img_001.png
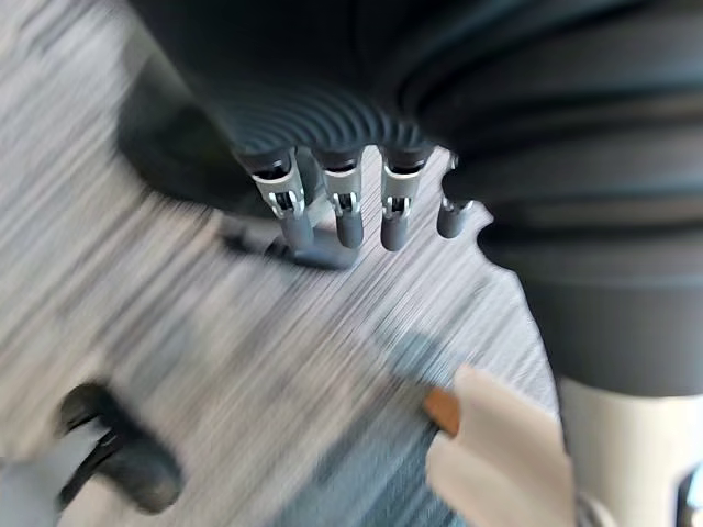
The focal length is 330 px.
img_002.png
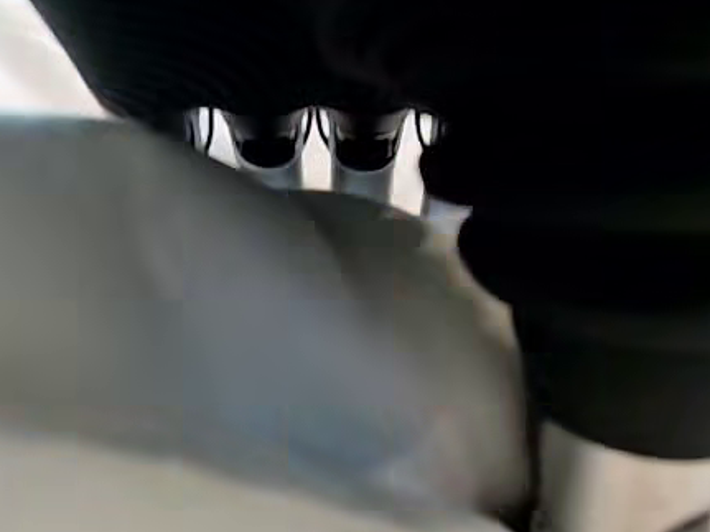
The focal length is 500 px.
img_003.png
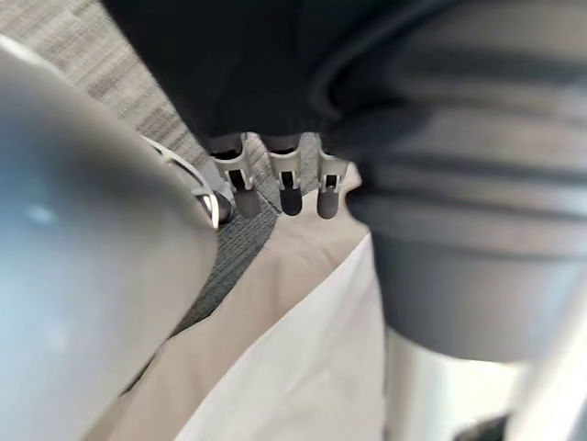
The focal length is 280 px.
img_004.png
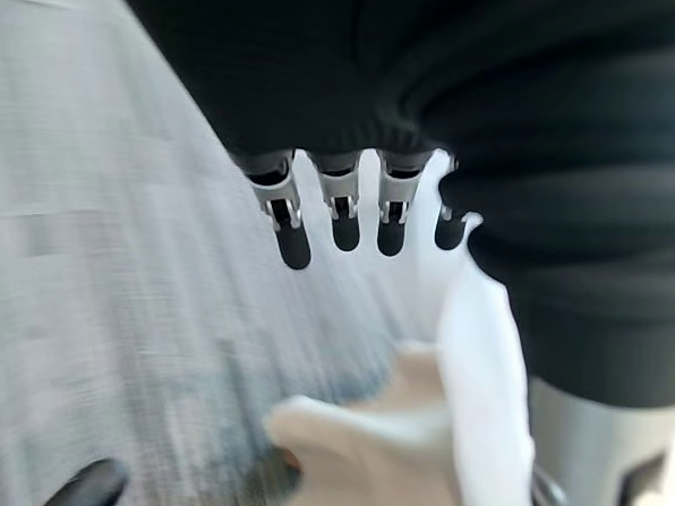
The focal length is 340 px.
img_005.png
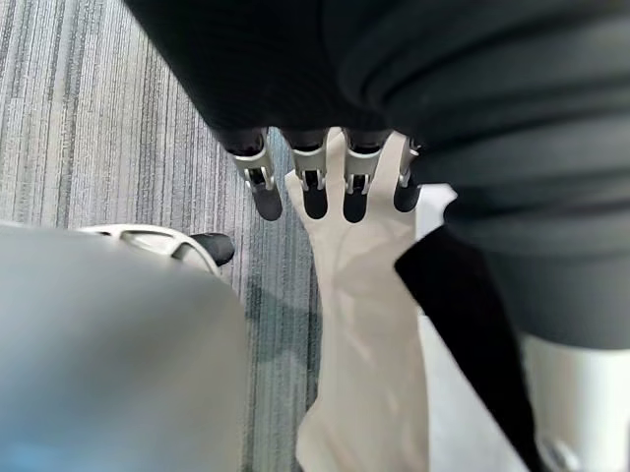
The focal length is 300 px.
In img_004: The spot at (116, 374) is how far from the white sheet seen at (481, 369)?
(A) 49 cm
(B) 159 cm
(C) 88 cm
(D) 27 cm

(A) 49 cm

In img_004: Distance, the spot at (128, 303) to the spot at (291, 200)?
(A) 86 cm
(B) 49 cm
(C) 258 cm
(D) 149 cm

(B) 49 cm

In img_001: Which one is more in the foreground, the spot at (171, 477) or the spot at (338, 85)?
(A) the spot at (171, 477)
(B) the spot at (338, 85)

(B) the spot at (338, 85)

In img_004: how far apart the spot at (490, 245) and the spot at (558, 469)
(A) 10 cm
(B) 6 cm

(B) 6 cm

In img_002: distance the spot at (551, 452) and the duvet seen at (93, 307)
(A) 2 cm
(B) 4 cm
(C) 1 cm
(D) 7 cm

(D) 7 cm

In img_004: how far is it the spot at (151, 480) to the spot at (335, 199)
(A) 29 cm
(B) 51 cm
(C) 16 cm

(B) 51 cm

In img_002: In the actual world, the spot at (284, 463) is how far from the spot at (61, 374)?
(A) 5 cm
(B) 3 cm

(B) 3 cm

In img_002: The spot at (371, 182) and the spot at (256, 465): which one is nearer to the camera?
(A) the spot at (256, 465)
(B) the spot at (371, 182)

(A) the spot at (256, 465)

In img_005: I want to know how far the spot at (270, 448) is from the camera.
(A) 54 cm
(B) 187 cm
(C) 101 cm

(A) 54 cm

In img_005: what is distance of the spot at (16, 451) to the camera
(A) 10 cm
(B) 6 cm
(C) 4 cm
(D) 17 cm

(A) 10 cm

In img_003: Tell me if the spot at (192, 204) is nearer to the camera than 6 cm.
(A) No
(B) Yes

(A) No

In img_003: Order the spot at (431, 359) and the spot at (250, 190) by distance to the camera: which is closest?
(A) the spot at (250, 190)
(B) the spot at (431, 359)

(B) the spot at (431, 359)

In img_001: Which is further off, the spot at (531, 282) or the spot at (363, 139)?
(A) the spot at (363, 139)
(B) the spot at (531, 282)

(A) the spot at (363, 139)

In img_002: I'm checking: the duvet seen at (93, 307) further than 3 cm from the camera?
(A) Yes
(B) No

(A) Yes

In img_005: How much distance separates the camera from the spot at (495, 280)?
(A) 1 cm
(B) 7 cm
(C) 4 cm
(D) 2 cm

(B) 7 cm

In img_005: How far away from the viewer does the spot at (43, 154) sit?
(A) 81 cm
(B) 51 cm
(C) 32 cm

(B) 51 cm

